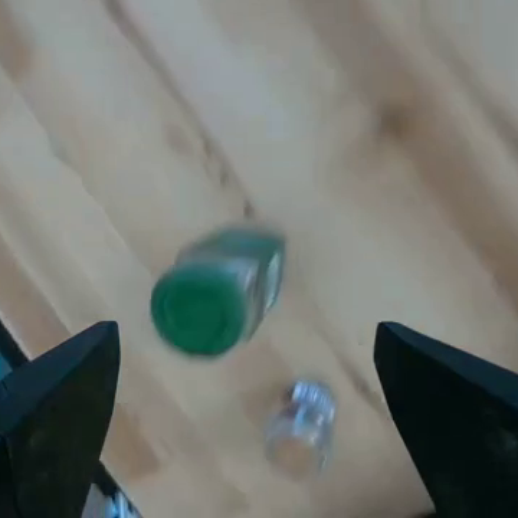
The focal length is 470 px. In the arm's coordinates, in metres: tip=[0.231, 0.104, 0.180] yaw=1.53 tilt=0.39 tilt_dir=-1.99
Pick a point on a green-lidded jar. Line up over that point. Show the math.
Green-lidded jar: at (212, 295)
Where the gripper would land: (335, 226)
Error right in the picture: about -0.039 m
Error up in the picture: about -0.017 m
Picture right, in the arm's axes = (cos(yaw), sin(yaw)) = (cos(1.53), sin(1.53)) = (0.041, 0.999)
Picture up, in the arm's axes = (-sin(yaw), cos(yaw)) = (-0.999, 0.041)
Move = error right * picture right + error up * picture up = -0.039 * (0.041, 0.999) + (-0.017) * (-0.999, 0.041) = (0.015, -0.040) m
New position = tip + move = (0.231, 0.104) + (0.015, -0.040) = (0.246, 0.064) m
Length of the move = sqrt(0.015^2 + (-0.040)^2) = 0.043 m
Lined up before the move (within 0.02 m)? 0.043 >= 0.02, so no
